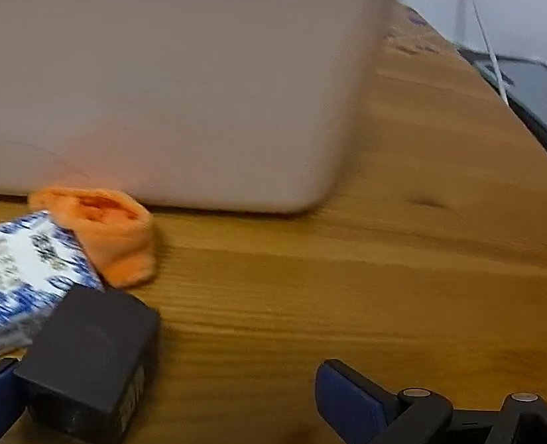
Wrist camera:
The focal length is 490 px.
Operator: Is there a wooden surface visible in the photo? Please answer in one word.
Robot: Yes
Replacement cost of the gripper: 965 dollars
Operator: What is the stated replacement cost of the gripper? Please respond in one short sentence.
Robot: The stated replacement cost is 965 dollars.
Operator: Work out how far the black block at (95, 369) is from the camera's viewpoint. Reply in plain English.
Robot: 12 cm, roughly.
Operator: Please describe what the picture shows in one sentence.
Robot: The picture shows a wooden surface holding a large pale container, a soft orange item, a blue-and-white patterned item and a dark block, with parts of a gripper visible at the lower edge.
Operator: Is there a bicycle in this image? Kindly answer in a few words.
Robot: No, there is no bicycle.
